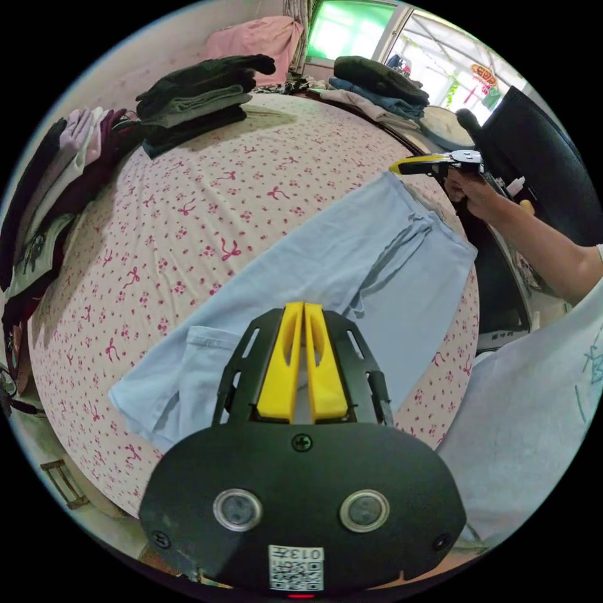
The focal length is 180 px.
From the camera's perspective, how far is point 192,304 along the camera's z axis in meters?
0.16

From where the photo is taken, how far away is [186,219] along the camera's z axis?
0.18 m

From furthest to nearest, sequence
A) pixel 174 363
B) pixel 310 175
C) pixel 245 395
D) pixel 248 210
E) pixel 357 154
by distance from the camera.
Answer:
pixel 357 154 > pixel 310 175 > pixel 248 210 > pixel 174 363 > pixel 245 395

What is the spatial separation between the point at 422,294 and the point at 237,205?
0.873ft

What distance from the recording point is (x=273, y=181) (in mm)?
217

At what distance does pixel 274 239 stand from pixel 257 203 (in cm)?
6.4

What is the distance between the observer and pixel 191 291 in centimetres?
16.4

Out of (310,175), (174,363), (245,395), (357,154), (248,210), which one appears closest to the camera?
(245,395)

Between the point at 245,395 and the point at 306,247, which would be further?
the point at 306,247

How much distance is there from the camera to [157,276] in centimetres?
16.1

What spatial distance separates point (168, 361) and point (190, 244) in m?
0.13

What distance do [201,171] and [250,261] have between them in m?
0.20

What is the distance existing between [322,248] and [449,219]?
0.32 meters

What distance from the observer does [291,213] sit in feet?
0.68

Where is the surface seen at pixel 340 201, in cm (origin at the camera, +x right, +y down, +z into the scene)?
(5.1, -14.5, 21.8)

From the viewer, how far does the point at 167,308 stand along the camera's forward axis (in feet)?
0.51

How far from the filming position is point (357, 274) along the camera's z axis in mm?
183

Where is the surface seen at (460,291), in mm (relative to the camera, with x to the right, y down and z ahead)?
(251, -25, 216)

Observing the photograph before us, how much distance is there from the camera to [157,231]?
0.568 feet

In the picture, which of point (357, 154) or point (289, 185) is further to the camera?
point (357, 154)

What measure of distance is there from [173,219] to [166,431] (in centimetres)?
25.3

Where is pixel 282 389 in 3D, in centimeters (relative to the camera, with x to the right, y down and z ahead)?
(-0.8, 3.4, 6.8)

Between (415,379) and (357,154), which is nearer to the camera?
(415,379)
